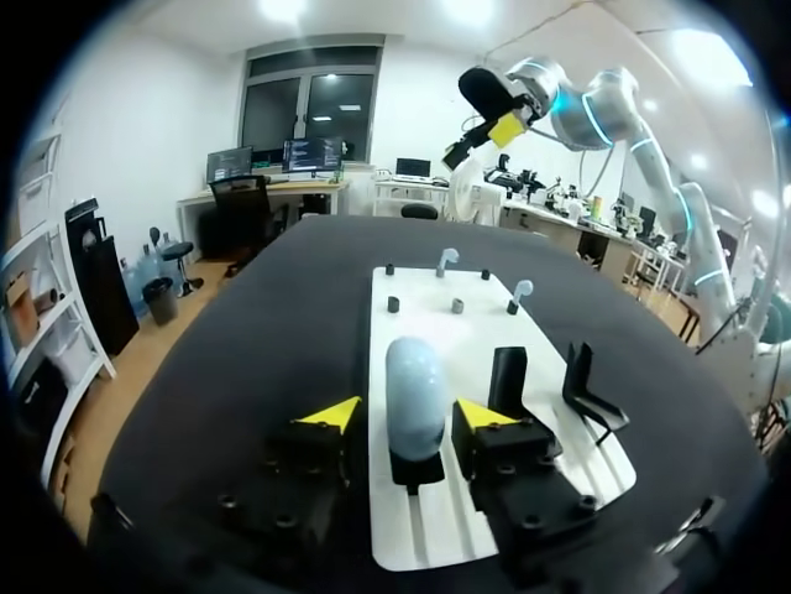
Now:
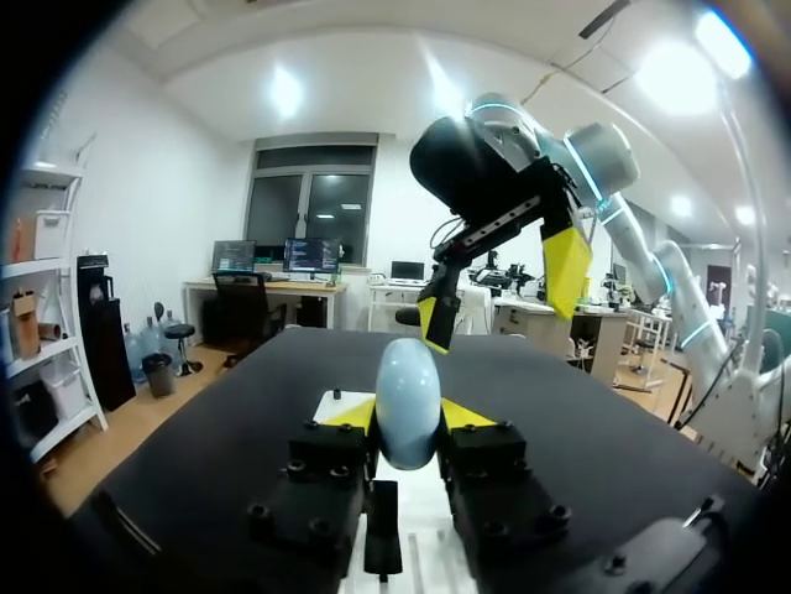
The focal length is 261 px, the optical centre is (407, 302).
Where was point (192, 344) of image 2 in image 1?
[191, 262]
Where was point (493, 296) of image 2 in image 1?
[504, 198]
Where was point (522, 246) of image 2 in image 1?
[532, 150]
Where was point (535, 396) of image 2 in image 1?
[577, 288]
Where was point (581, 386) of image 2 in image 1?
[612, 290]
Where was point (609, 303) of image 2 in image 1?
[617, 228]
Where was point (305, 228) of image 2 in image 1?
[305, 128]
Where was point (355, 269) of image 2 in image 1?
[358, 166]
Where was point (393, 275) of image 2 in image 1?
[398, 171]
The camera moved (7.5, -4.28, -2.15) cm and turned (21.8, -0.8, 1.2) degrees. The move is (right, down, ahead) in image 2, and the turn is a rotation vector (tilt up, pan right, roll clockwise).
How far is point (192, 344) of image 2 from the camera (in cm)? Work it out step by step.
In image 1: (191, 262)
Lens distortion: too large to triangulate
Depth ≈ 193.9 cm
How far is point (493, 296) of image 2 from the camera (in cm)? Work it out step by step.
In image 1: (504, 198)
Lens distortion: too large to triangulate
Depth ≈ 180.3 cm
